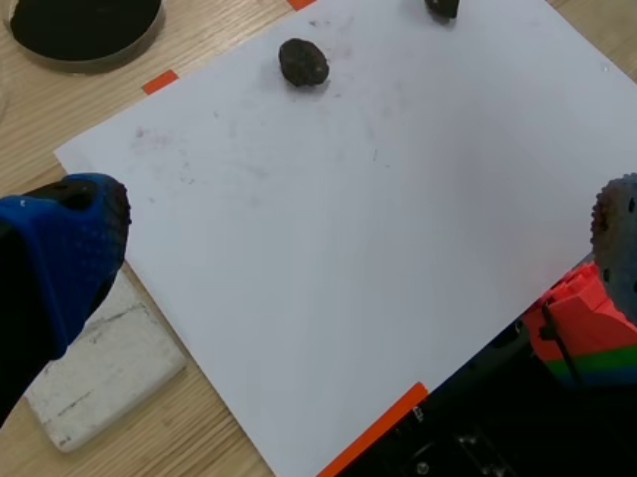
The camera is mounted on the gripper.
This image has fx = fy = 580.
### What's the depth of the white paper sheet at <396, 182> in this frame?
31 centimetres

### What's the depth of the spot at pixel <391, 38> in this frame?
34 centimetres

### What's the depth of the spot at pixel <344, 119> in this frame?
32 centimetres

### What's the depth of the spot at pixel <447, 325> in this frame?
29 centimetres

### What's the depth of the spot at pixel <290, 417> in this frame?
27 centimetres

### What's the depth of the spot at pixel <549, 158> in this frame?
32 centimetres

